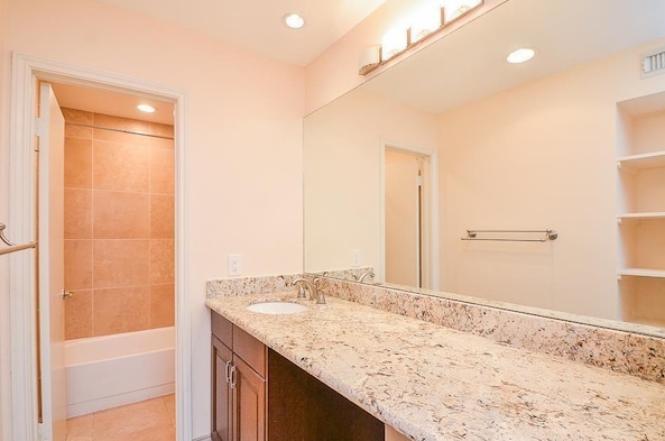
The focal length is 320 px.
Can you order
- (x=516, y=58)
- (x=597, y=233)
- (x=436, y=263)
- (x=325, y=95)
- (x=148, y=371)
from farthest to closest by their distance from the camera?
(x=148, y=371) → (x=325, y=95) → (x=436, y=263) → (x=516, y=58) → (x=597, y=233)

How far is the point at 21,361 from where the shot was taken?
1.36 metres

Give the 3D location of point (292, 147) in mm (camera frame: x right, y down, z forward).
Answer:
(-269, -483, 2135)

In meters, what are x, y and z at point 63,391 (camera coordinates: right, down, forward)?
(-1.65, 1.05, 1.94)

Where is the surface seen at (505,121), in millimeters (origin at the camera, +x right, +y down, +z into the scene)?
(650, -371, 1217)

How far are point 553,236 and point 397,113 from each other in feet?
3.09

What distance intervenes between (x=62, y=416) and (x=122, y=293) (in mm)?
1102

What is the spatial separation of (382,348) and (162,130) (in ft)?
9.56

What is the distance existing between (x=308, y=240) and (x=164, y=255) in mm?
1654

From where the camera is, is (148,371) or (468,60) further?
(148,371)

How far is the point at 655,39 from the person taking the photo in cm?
85

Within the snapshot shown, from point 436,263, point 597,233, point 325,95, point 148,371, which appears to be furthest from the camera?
point 148,371

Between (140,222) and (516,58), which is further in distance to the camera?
(140,222)

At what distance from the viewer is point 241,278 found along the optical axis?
6.24 ft

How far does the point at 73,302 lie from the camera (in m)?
2.59

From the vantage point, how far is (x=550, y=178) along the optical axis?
3.53ft

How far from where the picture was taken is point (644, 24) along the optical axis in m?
0.87

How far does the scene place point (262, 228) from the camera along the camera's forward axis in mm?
2001

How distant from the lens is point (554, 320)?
101 centimetres

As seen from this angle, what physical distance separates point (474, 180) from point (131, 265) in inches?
113

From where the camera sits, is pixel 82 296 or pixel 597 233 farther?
pixel 82 296

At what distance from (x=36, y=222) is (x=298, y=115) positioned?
154 centimetres

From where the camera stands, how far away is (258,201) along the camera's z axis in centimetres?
199
